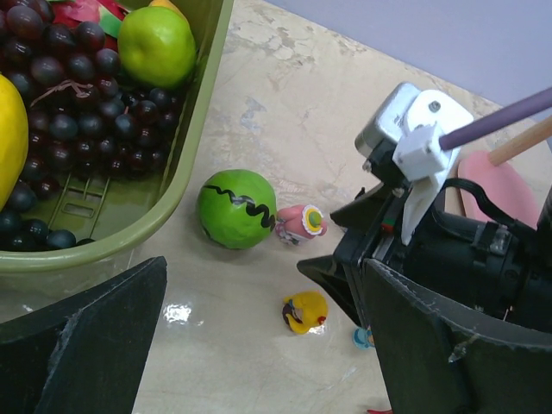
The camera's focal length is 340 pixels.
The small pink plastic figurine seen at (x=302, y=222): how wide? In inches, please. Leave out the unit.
1.5
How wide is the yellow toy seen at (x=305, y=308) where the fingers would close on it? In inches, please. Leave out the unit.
1.4
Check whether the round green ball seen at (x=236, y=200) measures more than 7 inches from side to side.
no
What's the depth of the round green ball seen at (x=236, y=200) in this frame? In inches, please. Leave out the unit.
12.0
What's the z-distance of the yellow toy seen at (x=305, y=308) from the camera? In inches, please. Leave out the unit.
12.6
